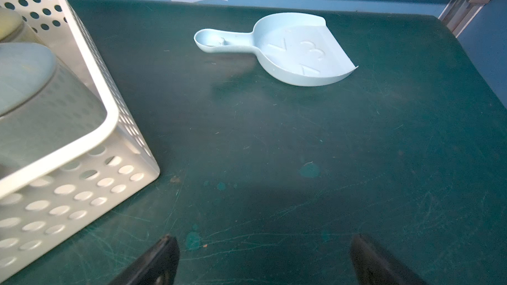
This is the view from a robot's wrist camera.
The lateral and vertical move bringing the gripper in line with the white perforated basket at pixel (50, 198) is 0.134 metres left and 0.006 metres up.
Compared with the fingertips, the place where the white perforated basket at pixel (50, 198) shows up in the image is higher.
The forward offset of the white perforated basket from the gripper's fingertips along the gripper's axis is 0.028 metres.
